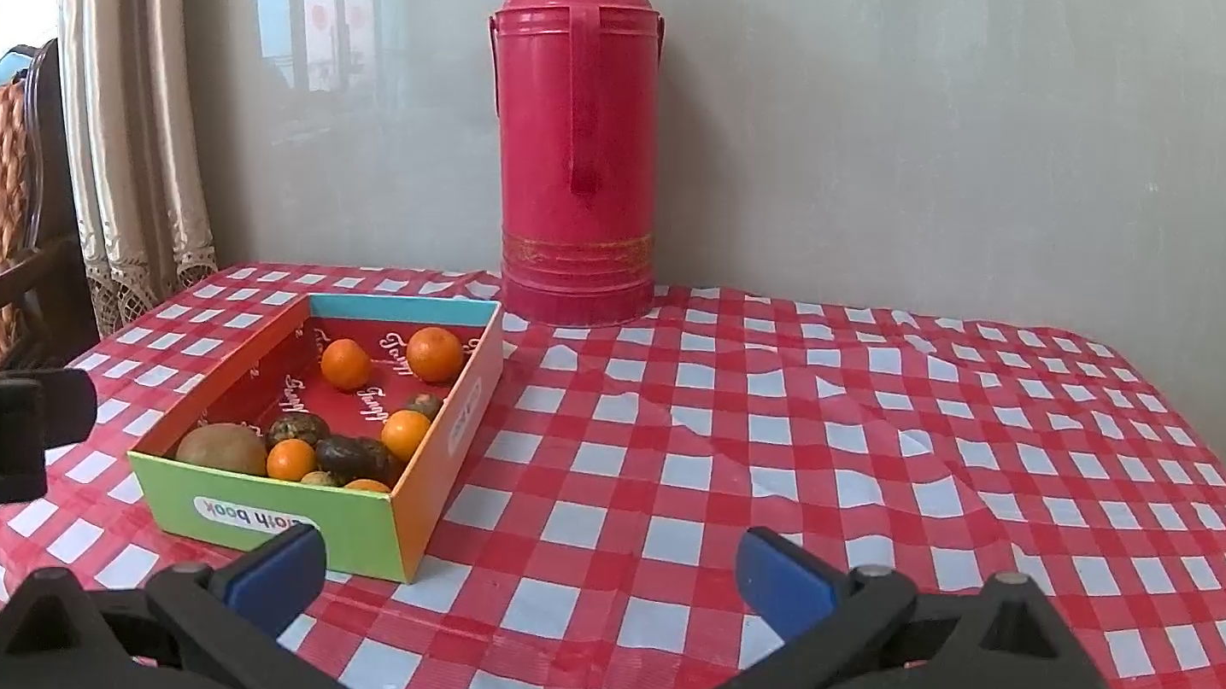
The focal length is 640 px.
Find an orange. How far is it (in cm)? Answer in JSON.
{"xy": [347, 366], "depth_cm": 44.7}
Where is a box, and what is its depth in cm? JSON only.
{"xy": [376, 535], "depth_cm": 28.1}
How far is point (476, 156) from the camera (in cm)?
67.1
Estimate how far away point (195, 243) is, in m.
0.756
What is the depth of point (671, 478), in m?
0.370
